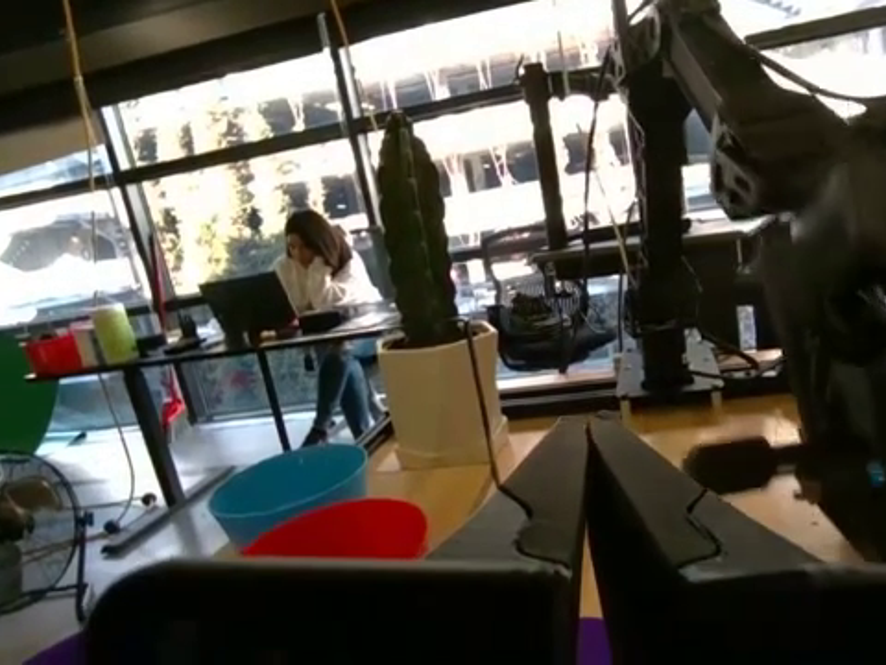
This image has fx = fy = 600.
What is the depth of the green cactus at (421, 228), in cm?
61.0
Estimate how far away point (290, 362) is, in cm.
329.1
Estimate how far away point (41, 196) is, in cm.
341.1
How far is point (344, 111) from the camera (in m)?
3.183
